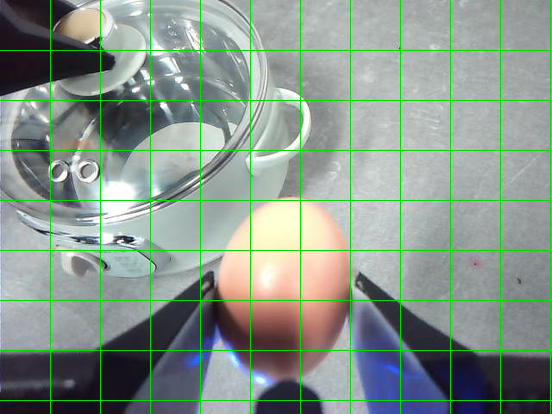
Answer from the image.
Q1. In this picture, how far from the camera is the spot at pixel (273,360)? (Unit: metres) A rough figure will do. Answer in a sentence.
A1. It's roughly 0.11 m from the lens.

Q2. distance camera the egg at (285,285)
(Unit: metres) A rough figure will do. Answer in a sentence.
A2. It's roughly 0.10 m from the lens.

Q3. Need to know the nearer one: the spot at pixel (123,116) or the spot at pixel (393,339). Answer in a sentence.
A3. The spot at pixel (393,339) is closer to the camera.

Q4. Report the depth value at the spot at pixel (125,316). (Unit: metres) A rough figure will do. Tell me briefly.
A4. Estimated at 0.37 m.

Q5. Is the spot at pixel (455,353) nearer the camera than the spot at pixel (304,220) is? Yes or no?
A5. yes

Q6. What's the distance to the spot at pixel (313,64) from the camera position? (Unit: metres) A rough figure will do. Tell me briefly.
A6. Close to 0.48 m.

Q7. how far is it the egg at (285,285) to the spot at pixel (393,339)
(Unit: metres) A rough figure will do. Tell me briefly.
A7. Straight line: 0.03 m.

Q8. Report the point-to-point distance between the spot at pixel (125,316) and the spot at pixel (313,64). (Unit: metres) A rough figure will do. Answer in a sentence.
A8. I get 0.36 m.

